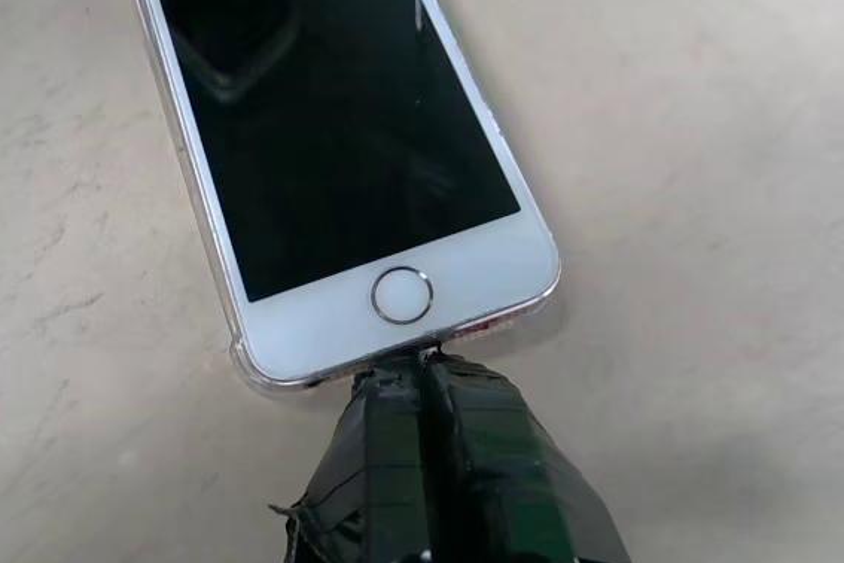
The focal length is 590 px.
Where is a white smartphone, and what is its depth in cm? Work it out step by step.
Location: (372, 225)
Opposite edges: (189, 188), (483, 101)
Apparent size = √((483 − 189)² + (188 − 101)²) = 307 px
True size ≈ 5.8 cm
Depth = focal length × true size / apparent size = 590 × 5.8 / 307 = 11.1 cm
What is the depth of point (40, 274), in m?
0.119
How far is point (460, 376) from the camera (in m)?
0.081
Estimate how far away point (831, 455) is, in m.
0.104
